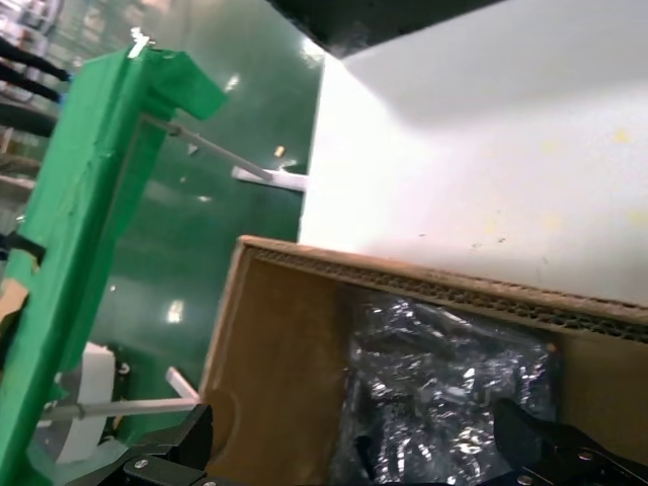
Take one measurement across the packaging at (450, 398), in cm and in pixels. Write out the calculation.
Real size ≈ 15.2 cm
Edge pixels: (345, 387), (557, 410)
Apparent size = √((557 - 345)² + (410 - 387)²) = 213 px
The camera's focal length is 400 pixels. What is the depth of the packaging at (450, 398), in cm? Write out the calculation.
Depth = focal length · real size / apparent size = 400 · 15.2 / 213 = 28.5 cm
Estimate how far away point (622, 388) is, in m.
0.23
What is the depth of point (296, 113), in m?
1.68
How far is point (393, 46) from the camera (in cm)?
42.0
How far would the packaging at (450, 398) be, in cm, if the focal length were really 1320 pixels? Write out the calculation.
Depth = focal length · real size / apparent size = 1320 · 15.2 / 213 = 94.2 cm
